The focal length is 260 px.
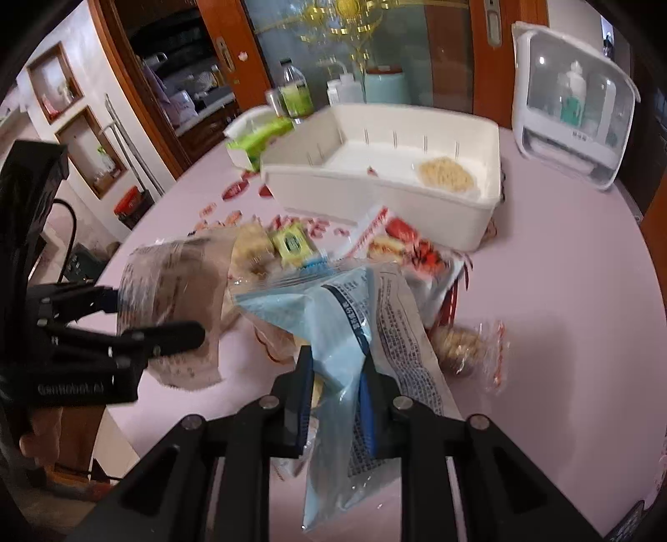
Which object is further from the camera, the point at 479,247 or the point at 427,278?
the point at 479,247

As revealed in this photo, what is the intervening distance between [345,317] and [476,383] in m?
0.170

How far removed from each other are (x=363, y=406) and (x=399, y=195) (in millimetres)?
218

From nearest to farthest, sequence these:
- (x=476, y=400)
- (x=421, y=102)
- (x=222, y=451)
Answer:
(x=222, y=451), (x=476, y=400), (x=421, y=102)

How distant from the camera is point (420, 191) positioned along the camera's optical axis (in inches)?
8.85

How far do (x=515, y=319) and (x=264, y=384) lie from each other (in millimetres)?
269

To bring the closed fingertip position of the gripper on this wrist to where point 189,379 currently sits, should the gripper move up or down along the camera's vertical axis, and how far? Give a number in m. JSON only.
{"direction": "down", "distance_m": 0.023}

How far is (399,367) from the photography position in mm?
114

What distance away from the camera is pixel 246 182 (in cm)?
46.0

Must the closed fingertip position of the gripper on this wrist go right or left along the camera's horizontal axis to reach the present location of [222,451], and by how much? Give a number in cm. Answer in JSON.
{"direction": "left", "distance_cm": 3.6}

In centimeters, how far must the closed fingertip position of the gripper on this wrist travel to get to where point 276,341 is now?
14.2

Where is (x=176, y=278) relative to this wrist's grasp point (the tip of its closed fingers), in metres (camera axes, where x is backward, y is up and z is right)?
(-0.009, 0.042, -0.100)

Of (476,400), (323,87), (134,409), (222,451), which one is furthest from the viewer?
(323,87)

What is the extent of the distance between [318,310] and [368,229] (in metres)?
0.162

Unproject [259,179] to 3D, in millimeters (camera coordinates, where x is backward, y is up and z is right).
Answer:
(-456, 214, -149)

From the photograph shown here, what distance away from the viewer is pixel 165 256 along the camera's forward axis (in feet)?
0.460

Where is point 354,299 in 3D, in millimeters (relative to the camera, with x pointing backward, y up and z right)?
(-114, -5, 9)

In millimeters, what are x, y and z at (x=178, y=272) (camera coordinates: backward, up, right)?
(-139, 9, -98)

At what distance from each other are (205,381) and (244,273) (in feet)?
0.563

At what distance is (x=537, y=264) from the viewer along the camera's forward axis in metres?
0.241

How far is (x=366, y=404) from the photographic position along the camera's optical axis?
82 millimetres

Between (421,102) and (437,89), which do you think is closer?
(437,89)

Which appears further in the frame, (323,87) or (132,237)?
(323,87)

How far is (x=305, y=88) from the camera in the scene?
1.740ft

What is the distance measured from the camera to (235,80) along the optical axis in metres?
0.623

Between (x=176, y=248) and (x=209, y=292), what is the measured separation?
38 mm

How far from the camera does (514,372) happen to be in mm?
189
